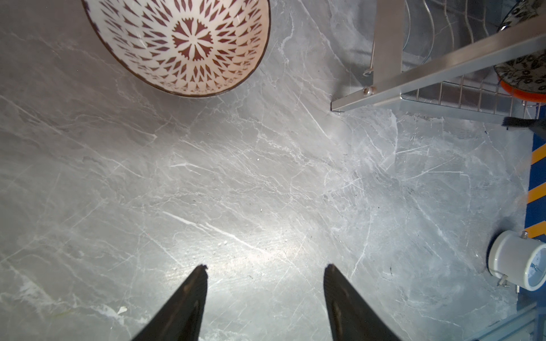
Lining the jaws up with the white lattice bowl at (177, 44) requires a translation of 0.077 m left and 0.102 m up.
Along the camera's viewing axis, the white lattice bowl is 0.164 m out.
